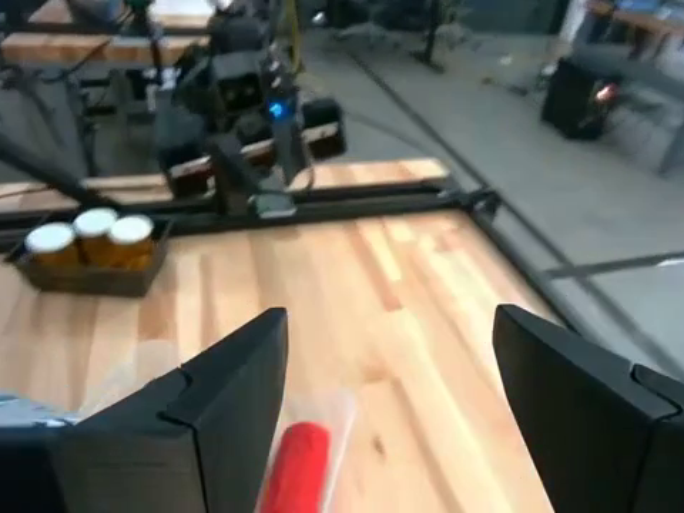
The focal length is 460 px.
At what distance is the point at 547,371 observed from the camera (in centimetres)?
8.2

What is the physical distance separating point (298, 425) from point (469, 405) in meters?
0.183

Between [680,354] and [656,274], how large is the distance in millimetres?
484

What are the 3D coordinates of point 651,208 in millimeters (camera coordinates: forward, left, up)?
(2504, -1715, 264)

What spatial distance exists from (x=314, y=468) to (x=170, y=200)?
0.486 meters

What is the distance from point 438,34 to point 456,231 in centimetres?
445.9

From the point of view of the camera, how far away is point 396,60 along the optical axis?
172.38 inches

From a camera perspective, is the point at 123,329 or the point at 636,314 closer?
the point at 123,329

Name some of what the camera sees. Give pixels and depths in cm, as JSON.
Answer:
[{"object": "bottles", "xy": [91, 237], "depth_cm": 55.1}]

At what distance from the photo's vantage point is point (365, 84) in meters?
3.782

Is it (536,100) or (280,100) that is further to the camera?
(536,100)

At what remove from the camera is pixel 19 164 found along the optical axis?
54.7 cm

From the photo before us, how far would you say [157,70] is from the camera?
4.771ft

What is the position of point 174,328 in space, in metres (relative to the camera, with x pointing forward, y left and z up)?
(0.529, 0.188, -0.081)

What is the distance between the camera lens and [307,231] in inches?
27.59

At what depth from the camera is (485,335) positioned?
55.2 cm

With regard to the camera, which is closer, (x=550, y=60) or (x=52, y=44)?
(x=52, y=44)

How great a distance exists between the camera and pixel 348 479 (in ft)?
1.337
